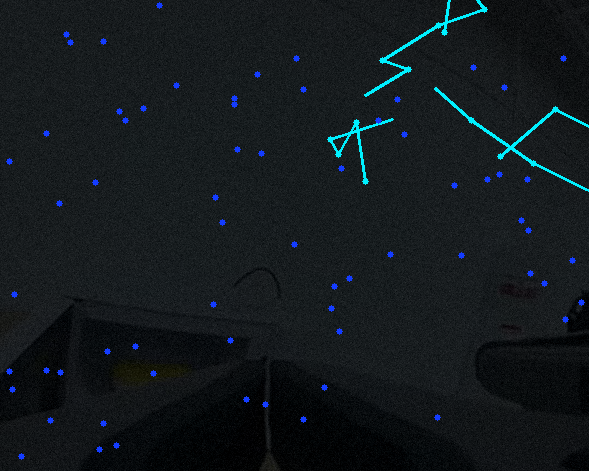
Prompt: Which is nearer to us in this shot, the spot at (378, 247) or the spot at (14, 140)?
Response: The spot at (14, 140).

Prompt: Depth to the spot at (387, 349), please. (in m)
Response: 1.41 m.

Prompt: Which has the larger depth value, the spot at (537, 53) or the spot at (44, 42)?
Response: The spot at (537, 53).

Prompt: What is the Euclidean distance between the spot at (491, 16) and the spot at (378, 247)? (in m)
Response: 1.73 m.

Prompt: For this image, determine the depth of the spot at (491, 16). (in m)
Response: 1.68 m.

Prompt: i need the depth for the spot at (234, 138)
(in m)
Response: 1.01 m.

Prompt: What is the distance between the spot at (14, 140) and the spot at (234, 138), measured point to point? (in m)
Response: 0.67 m.

